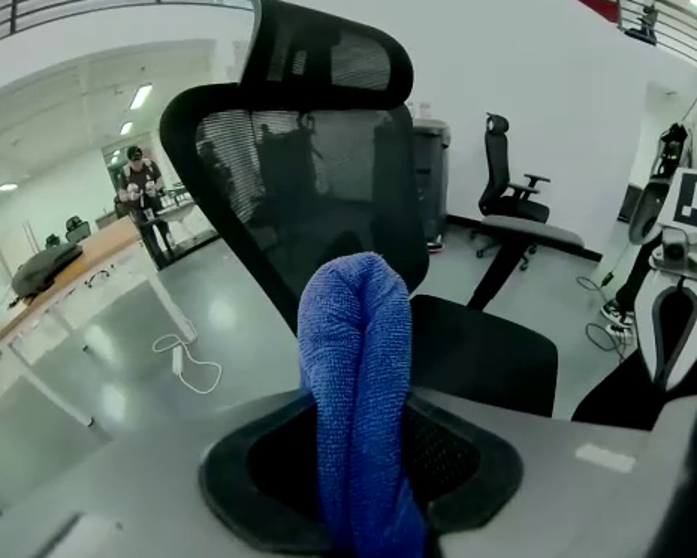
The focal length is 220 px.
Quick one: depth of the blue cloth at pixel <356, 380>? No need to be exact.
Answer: About 0.08 m.
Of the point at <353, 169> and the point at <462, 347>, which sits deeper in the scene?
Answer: The point at <462, 347>.
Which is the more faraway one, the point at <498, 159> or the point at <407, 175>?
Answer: The point at <498, 159>.
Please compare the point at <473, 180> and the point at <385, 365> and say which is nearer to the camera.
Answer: The point at <385, 365>.
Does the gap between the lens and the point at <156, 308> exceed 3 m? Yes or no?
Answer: No.
